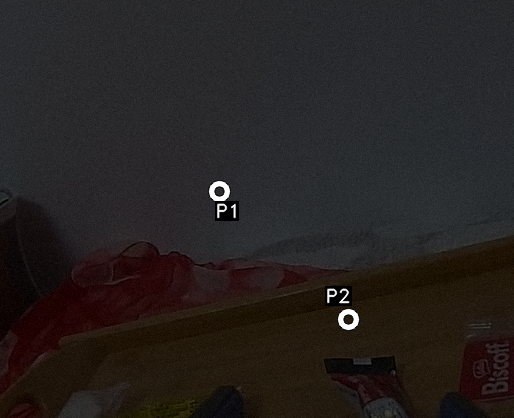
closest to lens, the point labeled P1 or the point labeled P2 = The point labeled P2
